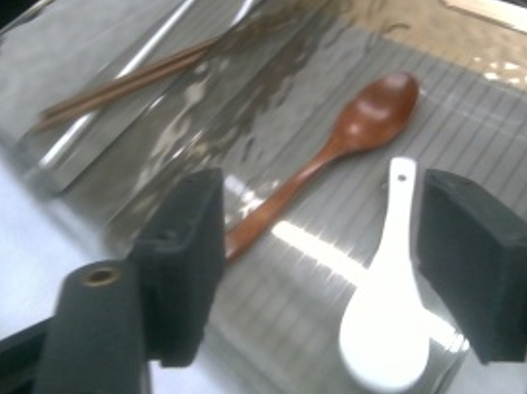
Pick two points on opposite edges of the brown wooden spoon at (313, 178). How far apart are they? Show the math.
True size ≈ 16.3 cm
Edge pixels: (230, 261), (413, 79)
Size in the image = √((413 - 230)² + (261 - 79)²) = 258 px
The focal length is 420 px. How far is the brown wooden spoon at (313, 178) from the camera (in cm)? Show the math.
Depth = focal length × true size / size in the image = 420 × 16.3 / 258 = 26.5 cm
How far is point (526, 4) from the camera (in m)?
0.249
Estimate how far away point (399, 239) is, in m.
0.227
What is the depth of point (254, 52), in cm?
26.8
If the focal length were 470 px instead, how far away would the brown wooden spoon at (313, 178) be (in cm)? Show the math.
Depth = focal length × true size / size in the image = 470 × 16.3 / 258 = 29.7 cm
